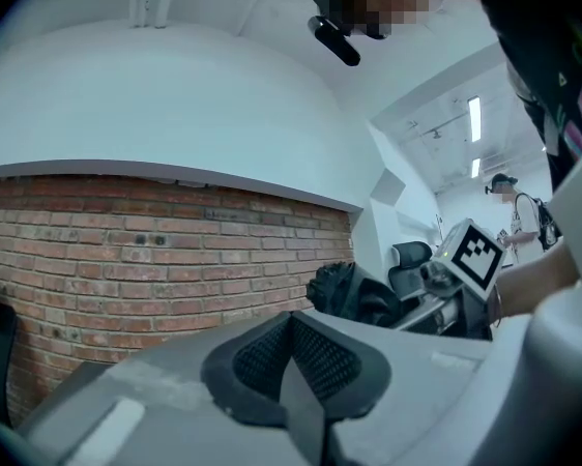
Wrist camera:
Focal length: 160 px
1. Where along the depth axis is the surface at <210, 126>, counting from the camera (cm)?
48 cm
2. Is it the surface at <295, 149> or the brick wall at <157, 241> that's farther from the camera?
The surface at <295, 149>
3. Give me the depth of the surface at <419, 206>. Answer in cm.
165 cm
4. What's the z-distance of the surface at <228, 331> from the camera (cm)?
7 cm
5. depth of the surface at <315, 321>
Answer in cm.
9 cm
6. Let me know the depth of the surface at <278, 164>. Answer in cm.
62 cm
7. How far back from the lens is the surface at <367, 222> (cm)?
92 cm
